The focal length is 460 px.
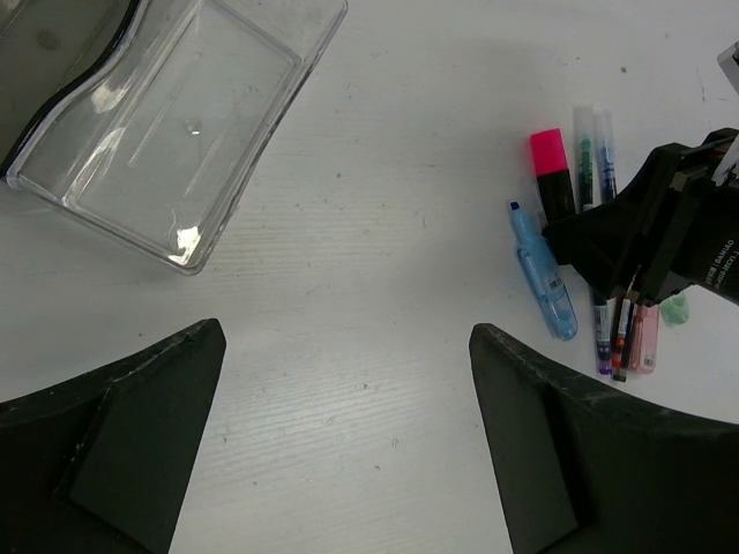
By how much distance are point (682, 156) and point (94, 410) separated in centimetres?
28.4

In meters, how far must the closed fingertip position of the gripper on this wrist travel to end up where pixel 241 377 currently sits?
0.140

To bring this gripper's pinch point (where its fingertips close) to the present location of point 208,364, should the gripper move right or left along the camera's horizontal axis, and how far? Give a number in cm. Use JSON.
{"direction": "left", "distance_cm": 4.2}

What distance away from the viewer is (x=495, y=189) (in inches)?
13.43

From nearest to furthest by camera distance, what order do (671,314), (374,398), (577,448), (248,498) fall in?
(577,448) < (248,498) < (374,398) < (671,314)

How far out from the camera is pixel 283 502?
0.275m

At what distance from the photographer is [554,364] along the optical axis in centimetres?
10.6

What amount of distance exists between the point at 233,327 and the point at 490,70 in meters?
0.265

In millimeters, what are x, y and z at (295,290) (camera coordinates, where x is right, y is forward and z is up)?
(-41, 280, -6)

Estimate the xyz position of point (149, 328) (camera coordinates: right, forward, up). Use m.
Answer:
(-0.116, 0.249, -0.026)

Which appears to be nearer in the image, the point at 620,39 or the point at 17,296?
the point at 17,296

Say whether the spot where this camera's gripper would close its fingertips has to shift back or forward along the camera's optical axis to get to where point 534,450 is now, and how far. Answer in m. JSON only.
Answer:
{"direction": "back", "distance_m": 0.053}

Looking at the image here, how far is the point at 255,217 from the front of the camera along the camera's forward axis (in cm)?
27.2

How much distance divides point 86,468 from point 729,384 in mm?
557

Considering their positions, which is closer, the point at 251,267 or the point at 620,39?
the point at 251,267

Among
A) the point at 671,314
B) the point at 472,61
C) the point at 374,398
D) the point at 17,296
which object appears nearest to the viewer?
the point at 17,296

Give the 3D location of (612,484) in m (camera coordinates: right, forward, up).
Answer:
(0.037, 0.066, -0.030)

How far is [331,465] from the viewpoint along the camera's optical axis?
28.7 cm

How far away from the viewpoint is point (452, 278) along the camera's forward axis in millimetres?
324

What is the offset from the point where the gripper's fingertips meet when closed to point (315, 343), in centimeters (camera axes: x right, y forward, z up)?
(-2.3, 13.6, -2.2)

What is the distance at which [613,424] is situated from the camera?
0.068 m

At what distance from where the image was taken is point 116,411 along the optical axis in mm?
88

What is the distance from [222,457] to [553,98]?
360mm

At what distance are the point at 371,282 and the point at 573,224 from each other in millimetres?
154

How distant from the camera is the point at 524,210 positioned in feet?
1.150

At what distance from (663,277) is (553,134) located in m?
0.140

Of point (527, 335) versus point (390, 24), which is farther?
point (527, 335)
